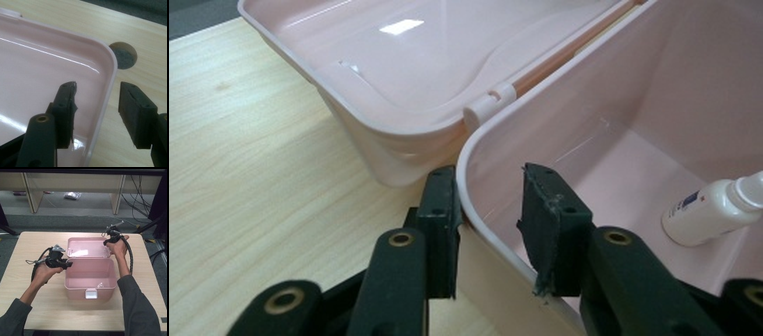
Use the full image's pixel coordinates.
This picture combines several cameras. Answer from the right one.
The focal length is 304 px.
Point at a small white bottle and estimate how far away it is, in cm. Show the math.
Position in the image: (708, 210)
Opposite edges: (707, 186), (726, 233)
Span in pixels = √((726 − 707)² + (233 − 186)²) = 51 px
True span ≈ 3.1 cm
Distance from the camera = focal length × true span ÷ span in pixels = 304 × 3.1 ÷ 51 = 18.5 cm
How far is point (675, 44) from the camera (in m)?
0.211
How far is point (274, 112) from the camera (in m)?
0.254
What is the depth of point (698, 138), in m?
0.237
